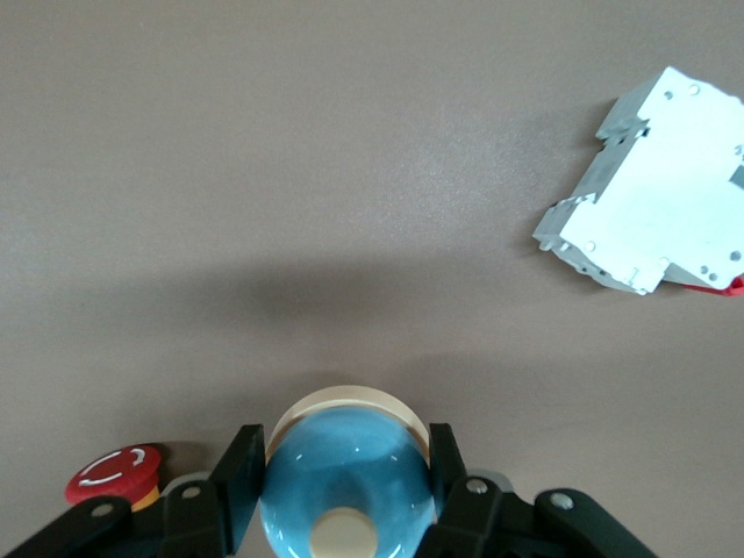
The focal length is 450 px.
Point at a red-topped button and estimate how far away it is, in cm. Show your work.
Position in the image: (124, 473)
Edges: (76, 475), (158, 478)
Apparent span = sqrt((158 - 76)^2 + (478 - 475)^2) = 82 px
Actual span ≈ 3.5 cm
Depth = focal length * actual span / apparent span = 450 * 3.5 / 82 = 19.2 cm
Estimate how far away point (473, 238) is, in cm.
20.4
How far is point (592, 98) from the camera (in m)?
0.197
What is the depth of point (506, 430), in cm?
21.2
